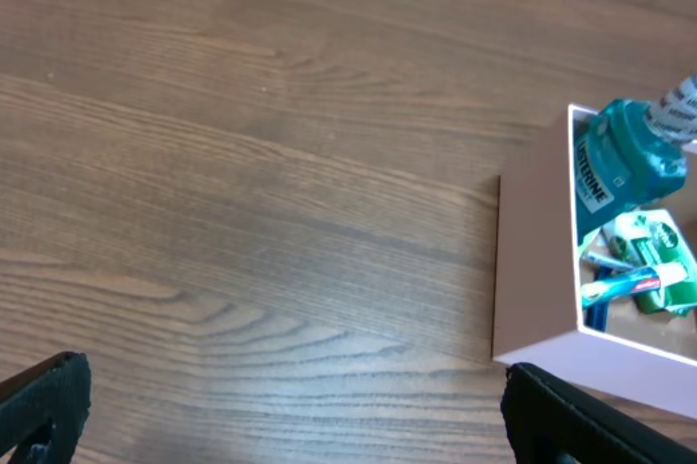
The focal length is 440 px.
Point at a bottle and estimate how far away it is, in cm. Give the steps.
Position in the image: (630, 158)
Endpoints: (616, 100), (668, 194)
Apparent span = sqrt((668 - 616)**2 + (194 - 100)**2) = 107 px
Physical span ~ 7.4 cm
Depth = focal length * physical span / apparent span = 440 * 7.4 / 107 = 30.4 cm
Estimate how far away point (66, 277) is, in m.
0.33
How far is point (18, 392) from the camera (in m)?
0.07
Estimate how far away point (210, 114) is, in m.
0.42
